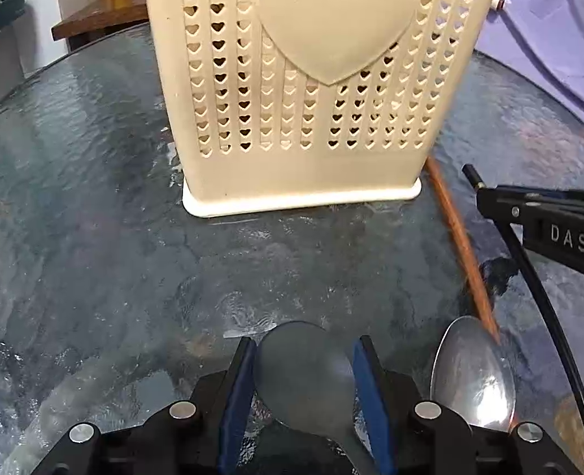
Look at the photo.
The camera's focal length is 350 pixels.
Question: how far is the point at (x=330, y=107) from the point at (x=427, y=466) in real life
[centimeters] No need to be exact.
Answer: 13 centimeters

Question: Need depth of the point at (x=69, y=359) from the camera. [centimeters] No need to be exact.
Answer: 12 centimeters

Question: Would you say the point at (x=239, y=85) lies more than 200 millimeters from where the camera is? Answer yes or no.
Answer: No

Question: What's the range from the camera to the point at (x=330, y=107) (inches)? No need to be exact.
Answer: 5 inches

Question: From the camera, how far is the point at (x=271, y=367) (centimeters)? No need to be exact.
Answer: 12 centimeters

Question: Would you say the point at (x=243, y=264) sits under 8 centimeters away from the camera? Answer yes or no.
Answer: No

